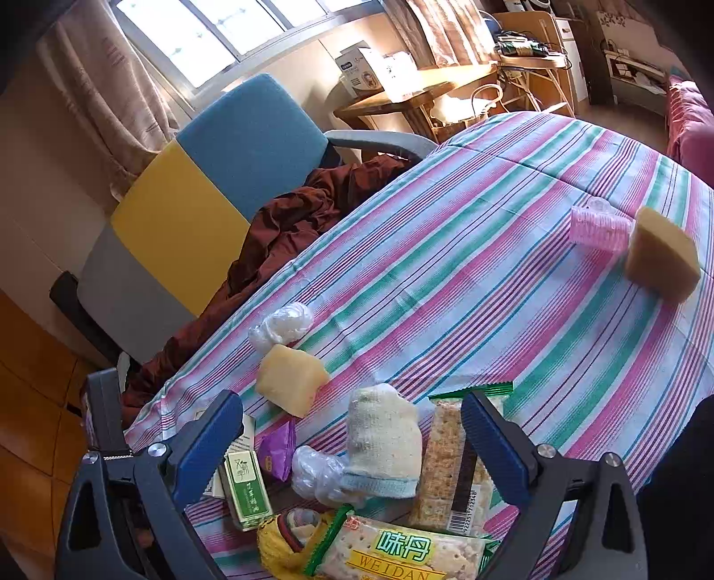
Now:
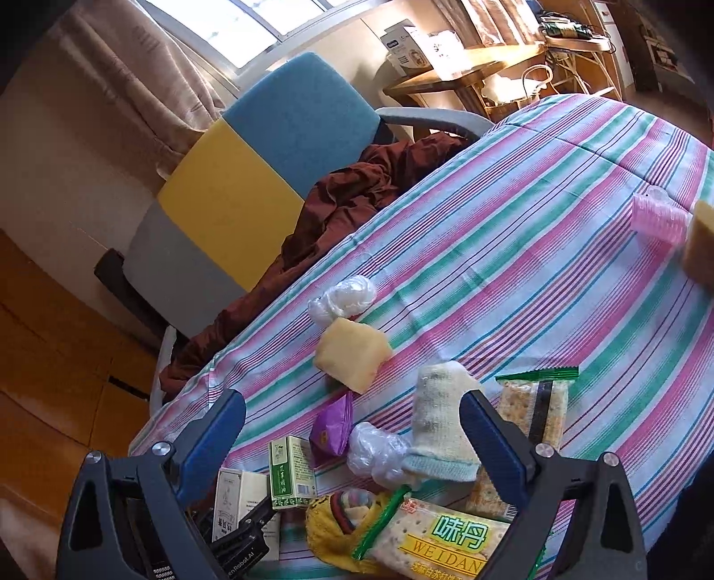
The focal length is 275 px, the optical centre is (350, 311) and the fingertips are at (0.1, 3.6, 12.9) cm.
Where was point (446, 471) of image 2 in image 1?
[382, 489]
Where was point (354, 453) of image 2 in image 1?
[297, 476]
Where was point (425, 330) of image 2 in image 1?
[359, 354]
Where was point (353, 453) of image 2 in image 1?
[296, 476]
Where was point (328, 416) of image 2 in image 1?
[272, 441]
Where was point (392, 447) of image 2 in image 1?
[331, 468]
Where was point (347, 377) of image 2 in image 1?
[286, 402]
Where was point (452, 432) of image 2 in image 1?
[384, 451]
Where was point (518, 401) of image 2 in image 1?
[451, 419]
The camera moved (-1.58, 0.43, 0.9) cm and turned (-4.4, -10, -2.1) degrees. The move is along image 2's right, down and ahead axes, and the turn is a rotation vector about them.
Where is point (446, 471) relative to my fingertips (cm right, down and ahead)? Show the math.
Same point in image 1: (382, 489)
Lens distortion: too large to triangulate
Depth by eye ≈ 13.0 cm
Right of the camera ≈ 5.4 cm
Down from the camera ≈ 9.1 cm
Offset = (right, down, depth) - fingertips = (5.4, 9.1, 13.0) - (0.1, 3.6, 12.9) = (5.3, 5.5, 0.1) cm
Between the fingers? no
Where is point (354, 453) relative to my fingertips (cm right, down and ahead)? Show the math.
Same point in image 1: (297, 476)
Lens distortion: too large to triangulate
Depth by eye ≈ 18.5 cm
Right of the camera ≈ 0.2 cm
Down from the camera ≈ 10.5 cm
Offset = (right, down, depth) - fingertips = (0.2, 10.5, 18.5) - (0.1, 3.6, 12.9) = (0.1, 6.9, 5.6) cm
Between the fingers? no
